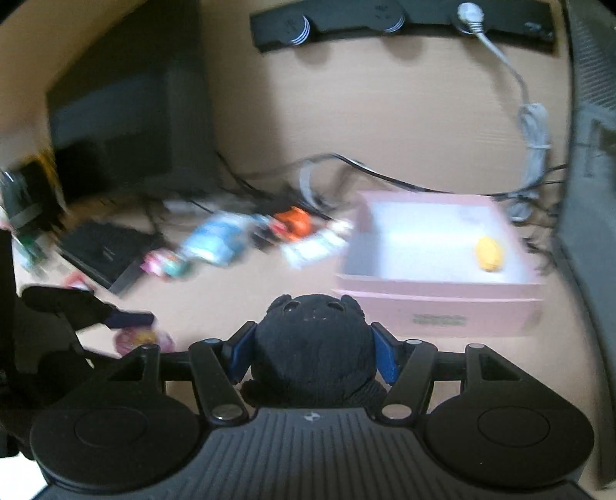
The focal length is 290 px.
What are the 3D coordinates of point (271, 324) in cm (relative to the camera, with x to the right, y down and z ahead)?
(-1.7, 2.6, 11.4)

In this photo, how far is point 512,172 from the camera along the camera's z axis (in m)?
0.352

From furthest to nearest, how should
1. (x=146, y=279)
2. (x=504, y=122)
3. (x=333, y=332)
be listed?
(x=146, y=279) > (x=504, y=122) > (x=333, y=332)

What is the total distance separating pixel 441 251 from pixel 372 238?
0.099 meters

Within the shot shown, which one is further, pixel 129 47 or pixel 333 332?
pixel 129 47

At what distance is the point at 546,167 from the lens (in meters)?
0.306

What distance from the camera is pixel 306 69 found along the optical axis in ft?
1.295

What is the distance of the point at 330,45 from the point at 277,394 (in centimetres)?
46.6

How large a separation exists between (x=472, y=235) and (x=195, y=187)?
17.46 inches

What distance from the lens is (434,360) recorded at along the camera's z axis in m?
0.081

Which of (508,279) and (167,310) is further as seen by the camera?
(167,310)

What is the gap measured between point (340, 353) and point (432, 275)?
10.24 inches

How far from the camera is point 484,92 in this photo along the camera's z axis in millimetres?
307

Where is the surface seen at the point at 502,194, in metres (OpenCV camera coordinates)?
(0.281, -0.097, 0.354)

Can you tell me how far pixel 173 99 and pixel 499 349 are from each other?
554 mm

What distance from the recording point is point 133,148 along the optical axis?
458 mm

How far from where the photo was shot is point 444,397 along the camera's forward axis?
196 millimetres

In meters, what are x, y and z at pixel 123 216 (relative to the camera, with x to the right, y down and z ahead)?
(-0.504, -0.115, 0.636)

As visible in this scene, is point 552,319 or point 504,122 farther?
point 504,122

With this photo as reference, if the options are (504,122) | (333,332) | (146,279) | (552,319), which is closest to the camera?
(333,332)

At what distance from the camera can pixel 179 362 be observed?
0.272 ft

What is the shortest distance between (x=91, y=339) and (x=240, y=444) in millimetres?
402

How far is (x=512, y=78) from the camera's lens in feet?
0.899
